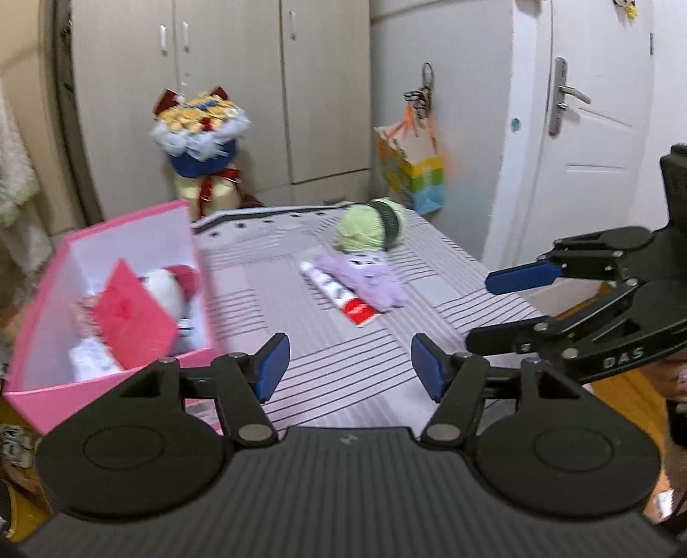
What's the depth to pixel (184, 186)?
I'd estimate 0.819 meters.
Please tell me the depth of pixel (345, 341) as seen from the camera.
Approximately 0.354 meters.
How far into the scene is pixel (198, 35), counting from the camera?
Close to 0.732 meters.
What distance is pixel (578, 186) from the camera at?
It's 0.833 meters away.
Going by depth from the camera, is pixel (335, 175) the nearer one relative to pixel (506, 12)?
No
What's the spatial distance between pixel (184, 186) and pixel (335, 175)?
0.617 meters or so.
